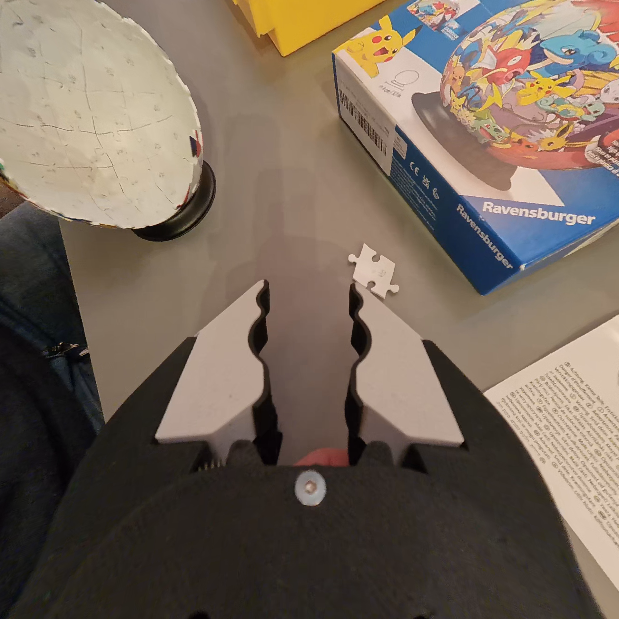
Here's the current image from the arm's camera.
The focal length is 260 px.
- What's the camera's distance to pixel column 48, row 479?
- 174 millimeters
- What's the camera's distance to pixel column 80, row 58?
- 185 millimeters
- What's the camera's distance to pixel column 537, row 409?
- 147 millimeters
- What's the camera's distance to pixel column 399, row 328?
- 98 millimeters
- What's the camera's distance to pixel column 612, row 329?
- 149 millimeters
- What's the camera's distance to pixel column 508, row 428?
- 65 millimeters
